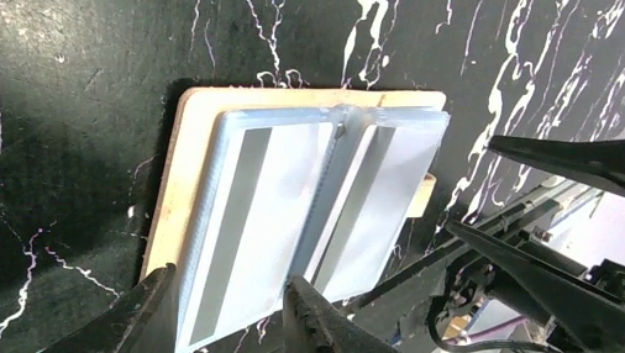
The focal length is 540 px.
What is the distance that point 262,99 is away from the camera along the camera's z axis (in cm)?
17.0

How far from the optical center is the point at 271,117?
17.3cm

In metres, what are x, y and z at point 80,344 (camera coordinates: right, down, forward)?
(-0.038, 0.028, 0.082)

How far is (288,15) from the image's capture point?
169 mm

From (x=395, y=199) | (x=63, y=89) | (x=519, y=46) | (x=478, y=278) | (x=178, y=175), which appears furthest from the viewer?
(x=478, y=278)

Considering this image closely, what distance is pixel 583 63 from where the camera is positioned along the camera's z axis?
0.421 m

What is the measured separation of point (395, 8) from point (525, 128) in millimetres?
218

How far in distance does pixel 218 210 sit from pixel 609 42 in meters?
0.385

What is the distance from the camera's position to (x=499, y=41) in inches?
11.61

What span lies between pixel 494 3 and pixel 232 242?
0.574 feet

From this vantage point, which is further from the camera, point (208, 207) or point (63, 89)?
point (208, 207)

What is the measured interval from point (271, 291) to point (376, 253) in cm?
7.0

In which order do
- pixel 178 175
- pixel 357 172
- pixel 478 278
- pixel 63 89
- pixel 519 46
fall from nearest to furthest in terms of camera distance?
pixel 63 89, pixel 178 175, pixel 357 172, pixel 519 46, pixel 478 278

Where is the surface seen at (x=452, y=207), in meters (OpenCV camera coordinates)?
(0.089, 0.021, 0.362)

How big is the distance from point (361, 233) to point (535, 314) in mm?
276

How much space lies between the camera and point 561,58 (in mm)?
381

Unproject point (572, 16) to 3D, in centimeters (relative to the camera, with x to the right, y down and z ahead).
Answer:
(15.7, -9.7, 35.8)

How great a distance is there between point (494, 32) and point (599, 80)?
0.787 ft

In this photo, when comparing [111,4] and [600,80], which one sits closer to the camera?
[111,4]

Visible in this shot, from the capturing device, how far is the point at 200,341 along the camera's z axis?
0.200m

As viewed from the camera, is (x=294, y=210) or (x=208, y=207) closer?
(x=208, y=207)

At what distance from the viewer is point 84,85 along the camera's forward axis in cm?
12.6

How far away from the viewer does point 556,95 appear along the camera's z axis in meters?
0.409
